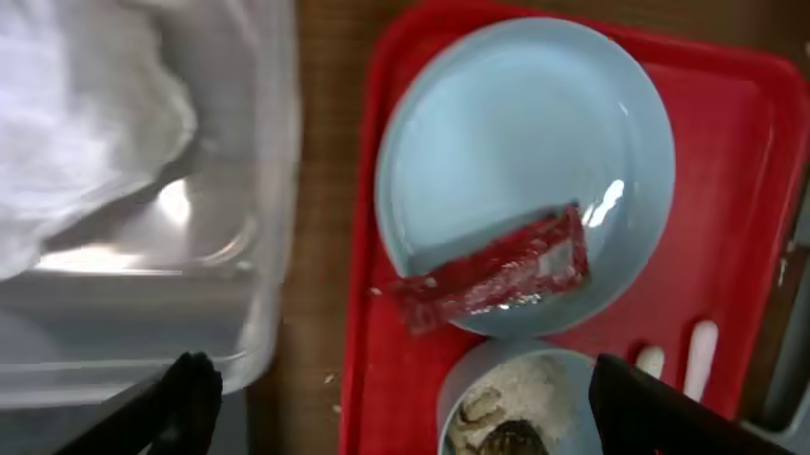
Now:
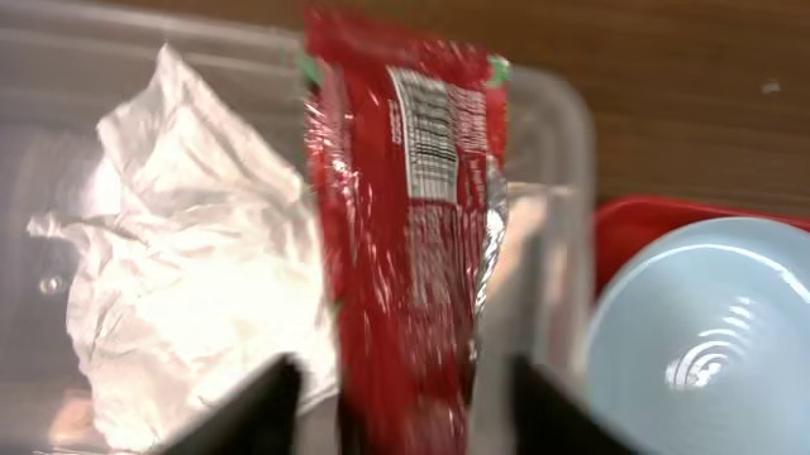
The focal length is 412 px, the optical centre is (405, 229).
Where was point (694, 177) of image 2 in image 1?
out of view
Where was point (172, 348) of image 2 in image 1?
out of view
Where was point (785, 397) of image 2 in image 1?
[592, 203]
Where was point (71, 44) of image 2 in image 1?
out of view
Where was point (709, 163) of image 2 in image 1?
out of view
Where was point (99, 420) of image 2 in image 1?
out of view
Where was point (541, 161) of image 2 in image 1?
out of view
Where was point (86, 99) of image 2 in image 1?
out of view
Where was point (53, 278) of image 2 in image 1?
out of view
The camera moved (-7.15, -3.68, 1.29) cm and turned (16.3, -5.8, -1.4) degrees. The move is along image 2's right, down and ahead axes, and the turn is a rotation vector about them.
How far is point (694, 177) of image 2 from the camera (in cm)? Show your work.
Match in image 1: out of view, so can't triangulate
Estimated depth ≈ 24.6 cm
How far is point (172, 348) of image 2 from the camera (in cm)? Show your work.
Match in image 1: out of view, so can't triangulate
Estimated depth ≈ 18.6 cm
